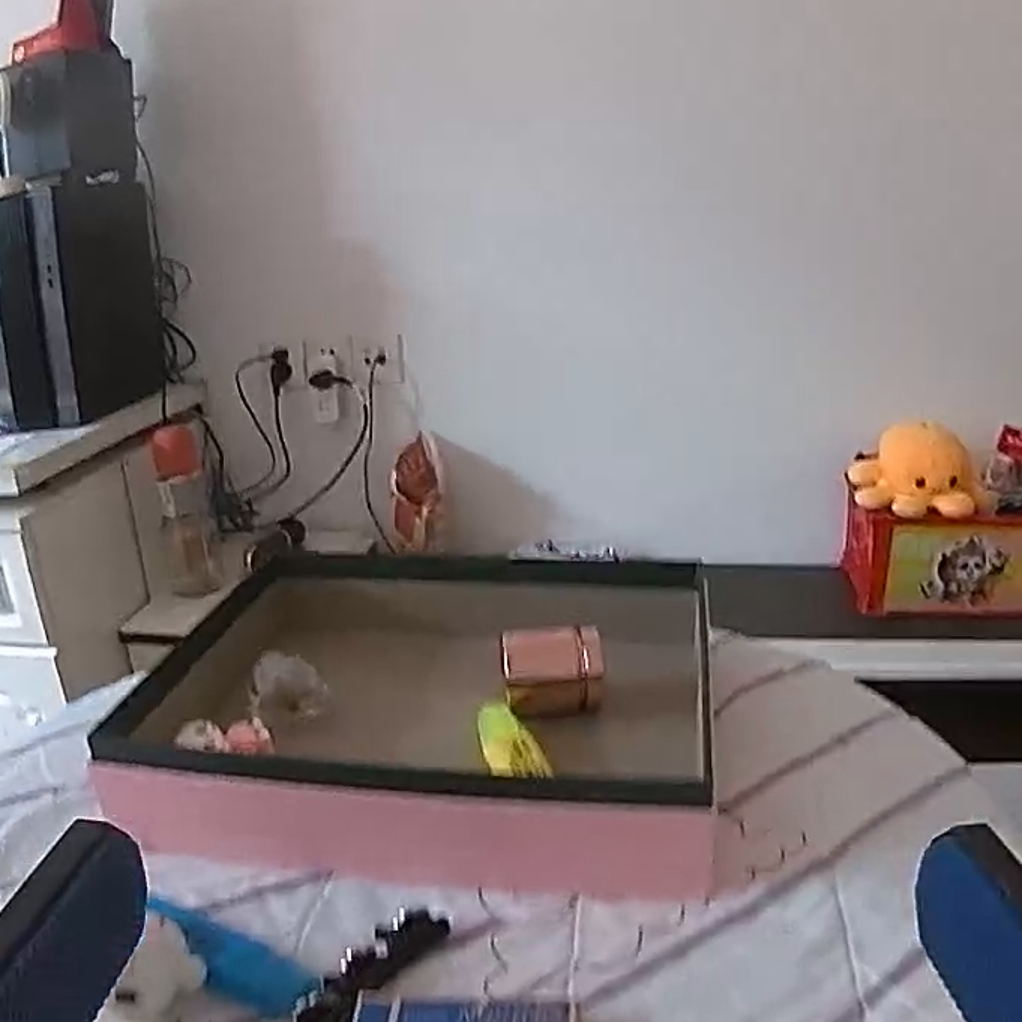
Assuming the blue-and-white toy stays put, should the low cabinet at pixel <964, 670> be carried down or up in the picture to reach it? Format: JSON -> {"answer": "down"}
Would getting the copper tin at pixel <551, 670> to the yellow plush involve moving it closer to the camera or farther from the camera? Format: JSON -> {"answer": "farther"}
To get the copper tin at pixel <551, 670> over to the yellow plush, would it have to go right or left in the image? Format: JSON -> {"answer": "right"}
Down or up: in the picture, where is the copper tin at pixel <551, 670> compared with the blue-and-white toy? Format: JSON -> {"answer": "up"}
Which way must the yellow plush move to reach the blue-and-white toy, left or right? Format: JSON -> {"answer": "left"}
Is the copper tin at pixel <551, 670> too wide for gripper fingers that max out at 4 centimeters? Format: JSON -> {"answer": true}
